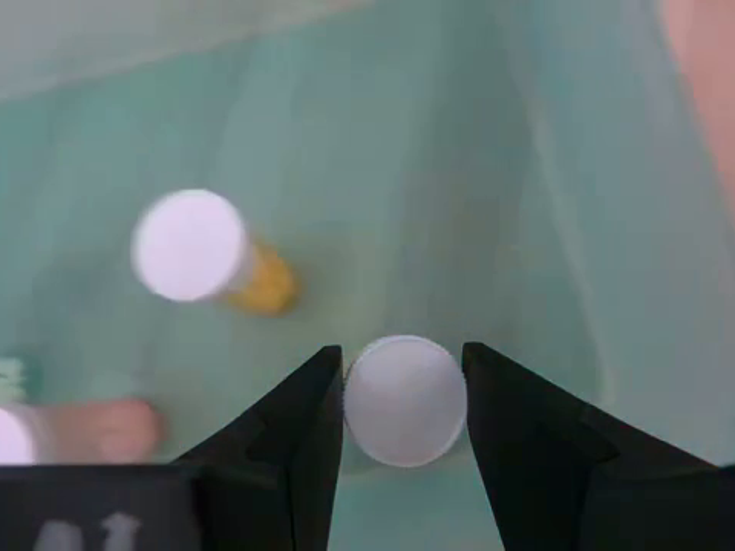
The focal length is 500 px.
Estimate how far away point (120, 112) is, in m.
0.19
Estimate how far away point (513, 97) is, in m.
0.17
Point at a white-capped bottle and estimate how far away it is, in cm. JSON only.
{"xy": [403, 400], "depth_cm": 9.8}
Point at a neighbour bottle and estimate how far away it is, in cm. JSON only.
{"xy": [192, 247], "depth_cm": 10.9}
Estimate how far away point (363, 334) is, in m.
0.17
